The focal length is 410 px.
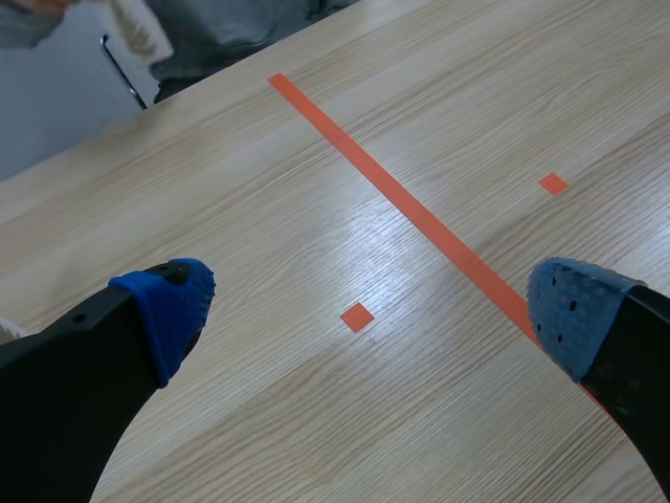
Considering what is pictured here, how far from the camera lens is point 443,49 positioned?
0.499m

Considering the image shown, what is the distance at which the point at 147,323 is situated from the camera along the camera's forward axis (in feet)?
0.284

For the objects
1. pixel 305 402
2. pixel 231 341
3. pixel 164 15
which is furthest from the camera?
pixel 164 15

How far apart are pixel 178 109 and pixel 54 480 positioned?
519mm

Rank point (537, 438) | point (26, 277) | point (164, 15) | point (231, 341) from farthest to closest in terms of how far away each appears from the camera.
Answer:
point (164, 15) → point (26, 277) → point (231, 341) → point (537, 438)

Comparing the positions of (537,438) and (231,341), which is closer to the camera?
(537,438)

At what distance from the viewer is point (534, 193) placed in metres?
0.372

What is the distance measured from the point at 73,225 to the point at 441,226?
14.88 inches

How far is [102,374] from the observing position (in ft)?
0.249

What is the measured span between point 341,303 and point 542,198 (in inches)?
8.05

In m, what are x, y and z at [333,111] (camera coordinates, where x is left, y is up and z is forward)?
(0.006, 0.168, 0.467)

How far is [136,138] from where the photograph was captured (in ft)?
1.614

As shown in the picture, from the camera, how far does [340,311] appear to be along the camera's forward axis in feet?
1.111

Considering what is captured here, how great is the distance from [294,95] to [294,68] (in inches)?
2.15

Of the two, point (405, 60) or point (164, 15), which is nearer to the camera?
point (405, 60)

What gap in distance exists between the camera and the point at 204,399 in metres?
0.317

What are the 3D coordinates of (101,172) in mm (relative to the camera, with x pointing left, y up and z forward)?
(274, 100, 470)

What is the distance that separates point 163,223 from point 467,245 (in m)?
0.296

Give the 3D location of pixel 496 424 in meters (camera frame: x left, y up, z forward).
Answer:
(-0.108, -0.113, 0.279)

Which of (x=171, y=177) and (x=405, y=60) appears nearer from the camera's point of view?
(x=171, y=177)

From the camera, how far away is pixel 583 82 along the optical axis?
1.435 feet

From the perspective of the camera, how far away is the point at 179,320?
0.096m
